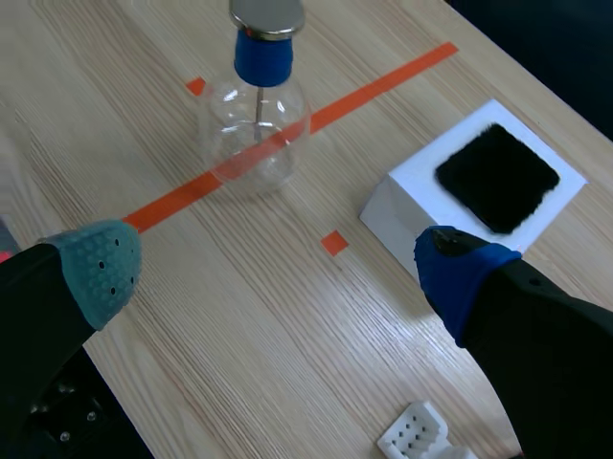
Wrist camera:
At what distance from the camera does the point at (484, 274) appear? Round it.

3 in.

If you stretched a string from the point at (454, 115) straight to the point at (35, 127), how long would it be? Round it.

17 in.

Could you estimate how far the point at (286, 249) is from the camera? Round it.

13 in.

Which is closer to the camera if you compare the point at (539, 263) and the point at (454, 115)?

The point at (539, 263).

Is the point at (205, 108) further away from the camera than the point at (37, 44)? True or false?

False.

How far off is the point at (205, 108) from the point at (286, 249)? Round it.

5 in.

How far is the point at (35, 127) from me, looking through this camera? Round it.

13 in.

how far is the point at (37, 44) from the point at (539, 263) in real life
Round it.

22 in.

